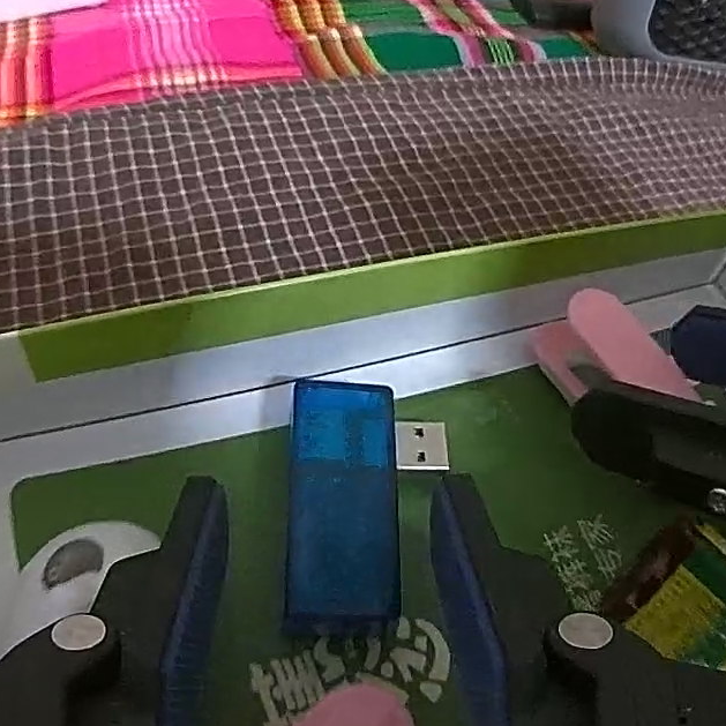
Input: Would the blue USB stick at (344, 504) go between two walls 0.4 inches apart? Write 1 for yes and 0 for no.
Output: 0
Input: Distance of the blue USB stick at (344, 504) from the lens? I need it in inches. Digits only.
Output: 5
